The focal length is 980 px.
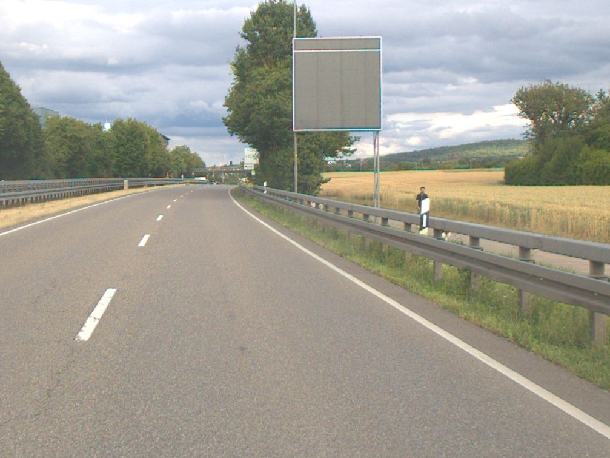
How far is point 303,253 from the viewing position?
762 inches

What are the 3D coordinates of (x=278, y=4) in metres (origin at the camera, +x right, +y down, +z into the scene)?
(-1.79, -14.78, 67.23)

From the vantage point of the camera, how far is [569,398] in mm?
7081

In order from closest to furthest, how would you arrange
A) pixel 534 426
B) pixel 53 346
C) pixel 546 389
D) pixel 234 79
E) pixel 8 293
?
pixel 534 426 → pixel 546 389 → pixel 53 346 → pixel 8 293 → pixel 234 79

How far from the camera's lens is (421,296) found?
12.9 metres

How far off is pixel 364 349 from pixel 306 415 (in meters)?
2.41

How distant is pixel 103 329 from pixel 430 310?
3936 mm

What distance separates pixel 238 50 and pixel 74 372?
198 feet

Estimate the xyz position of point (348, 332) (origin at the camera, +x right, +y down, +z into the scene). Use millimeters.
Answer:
(416, 966, 9773)

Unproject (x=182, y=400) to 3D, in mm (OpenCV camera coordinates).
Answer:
(-840, 1115, 6697)

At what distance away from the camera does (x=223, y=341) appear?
29.4ft

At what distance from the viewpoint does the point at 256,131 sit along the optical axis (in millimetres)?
73301

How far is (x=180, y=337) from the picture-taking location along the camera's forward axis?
30.3ft

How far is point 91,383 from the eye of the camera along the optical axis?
7134 millimetres

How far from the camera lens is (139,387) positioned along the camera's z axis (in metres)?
7.00

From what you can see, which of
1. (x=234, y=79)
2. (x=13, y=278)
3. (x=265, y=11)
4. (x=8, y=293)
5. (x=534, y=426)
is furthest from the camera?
(x=234, y=79)

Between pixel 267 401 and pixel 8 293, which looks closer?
pixel 267 401

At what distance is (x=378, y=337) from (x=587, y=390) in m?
2.60

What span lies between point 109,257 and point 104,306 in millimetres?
6611

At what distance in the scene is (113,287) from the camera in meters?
12.9

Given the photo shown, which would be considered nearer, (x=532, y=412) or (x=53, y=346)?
(x=532, y=412)

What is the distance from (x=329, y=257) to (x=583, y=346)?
9.59 meters

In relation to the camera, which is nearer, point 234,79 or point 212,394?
point 212,394
